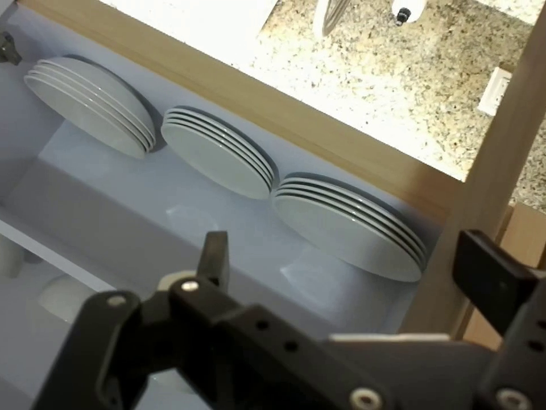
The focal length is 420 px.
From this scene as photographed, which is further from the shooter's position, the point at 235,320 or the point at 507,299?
the point at 507,299

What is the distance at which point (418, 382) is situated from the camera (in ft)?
0.278

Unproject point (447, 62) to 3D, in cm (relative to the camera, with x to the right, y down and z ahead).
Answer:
(39.0, -31.9, 94.4)

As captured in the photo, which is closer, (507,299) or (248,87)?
(507,299)

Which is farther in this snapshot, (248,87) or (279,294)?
(279,294)

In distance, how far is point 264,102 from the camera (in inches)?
23.81

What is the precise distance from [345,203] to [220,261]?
1.530 feet

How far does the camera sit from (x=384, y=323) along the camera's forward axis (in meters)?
0.792

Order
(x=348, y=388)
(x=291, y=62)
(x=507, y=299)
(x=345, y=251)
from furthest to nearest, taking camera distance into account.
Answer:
(x=291, y=62) > (x=345, y=251) > (x=507, y=299) > (x=348, y=388)

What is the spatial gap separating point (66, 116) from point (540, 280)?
83.7 centimetres

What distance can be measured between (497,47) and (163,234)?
2.784ft

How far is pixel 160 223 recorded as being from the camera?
0.834 meters

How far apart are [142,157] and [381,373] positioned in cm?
76.2

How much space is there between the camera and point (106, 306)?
0.335 feet

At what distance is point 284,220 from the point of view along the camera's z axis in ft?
2.473

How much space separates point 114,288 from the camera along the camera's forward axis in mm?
582

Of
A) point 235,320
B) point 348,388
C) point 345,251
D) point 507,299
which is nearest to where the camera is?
point 348,388

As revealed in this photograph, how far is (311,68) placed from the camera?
0.937m

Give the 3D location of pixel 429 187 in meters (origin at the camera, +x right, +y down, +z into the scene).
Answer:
(0.214, -0.024, 0.576)

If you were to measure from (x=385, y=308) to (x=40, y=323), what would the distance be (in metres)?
0.655

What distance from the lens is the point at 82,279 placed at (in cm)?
58.6

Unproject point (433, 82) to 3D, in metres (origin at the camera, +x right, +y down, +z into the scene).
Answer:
(0.355, -0.271, 0.932)

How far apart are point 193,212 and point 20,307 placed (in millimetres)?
371
